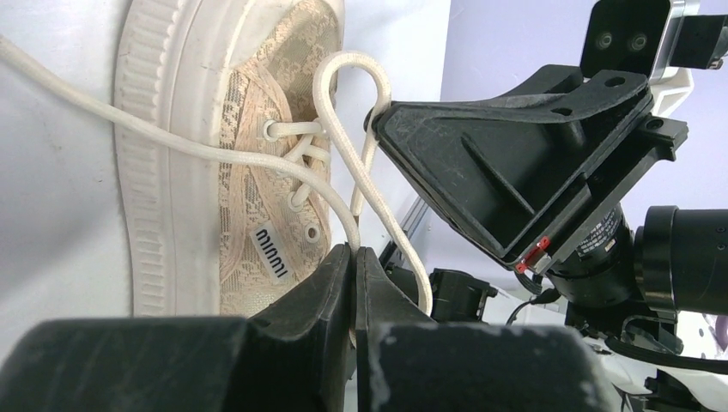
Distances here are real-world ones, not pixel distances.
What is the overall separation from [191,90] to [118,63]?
0.104 ft

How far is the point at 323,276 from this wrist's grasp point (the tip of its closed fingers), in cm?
4.3

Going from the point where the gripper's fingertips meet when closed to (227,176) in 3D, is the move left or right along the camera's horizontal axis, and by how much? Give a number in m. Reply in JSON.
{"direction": "left", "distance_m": 0.050}

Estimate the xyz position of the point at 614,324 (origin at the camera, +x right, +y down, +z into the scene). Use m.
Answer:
(0.165, 0.076, 0.247)

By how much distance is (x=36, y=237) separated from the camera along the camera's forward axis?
126mm

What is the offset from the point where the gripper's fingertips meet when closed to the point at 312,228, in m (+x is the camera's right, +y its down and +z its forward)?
(-0.022, -0.008, 0.024)

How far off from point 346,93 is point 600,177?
8.09 inches

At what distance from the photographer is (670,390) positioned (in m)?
0.39

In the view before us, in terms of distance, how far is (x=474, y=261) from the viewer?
2.772 ft

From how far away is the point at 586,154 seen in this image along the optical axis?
16.4cm

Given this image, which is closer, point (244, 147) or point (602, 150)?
point (244, 147)

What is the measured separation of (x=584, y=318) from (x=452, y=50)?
1.608ft

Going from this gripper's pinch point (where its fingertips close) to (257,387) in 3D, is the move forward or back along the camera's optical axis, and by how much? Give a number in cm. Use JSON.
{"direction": "back", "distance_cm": 10.8}

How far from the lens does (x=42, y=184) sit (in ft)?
0.41

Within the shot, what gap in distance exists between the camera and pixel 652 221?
0.21 metres

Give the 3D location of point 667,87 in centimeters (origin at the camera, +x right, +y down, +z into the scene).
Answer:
(15.2, -6.2, 18.7)

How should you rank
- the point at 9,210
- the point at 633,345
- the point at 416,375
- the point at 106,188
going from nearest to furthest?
1. the point at 416,375
2. the point at 9,210
3. the point at 106,188
4. the point at 633,345

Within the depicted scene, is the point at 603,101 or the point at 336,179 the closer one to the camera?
the point at 603,101

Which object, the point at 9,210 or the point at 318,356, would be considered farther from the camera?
the point at 9,210

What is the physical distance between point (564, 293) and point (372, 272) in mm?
199

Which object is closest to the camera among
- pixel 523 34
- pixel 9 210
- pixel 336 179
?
pixel 9 210

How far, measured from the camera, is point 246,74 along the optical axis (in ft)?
0.45

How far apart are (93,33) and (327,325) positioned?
133mm

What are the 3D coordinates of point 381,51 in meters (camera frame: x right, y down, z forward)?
(0.012, -0.153, 0.359)

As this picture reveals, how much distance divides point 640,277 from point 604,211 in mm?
75

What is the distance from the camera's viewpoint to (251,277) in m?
0.16

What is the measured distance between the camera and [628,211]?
0.62 metres
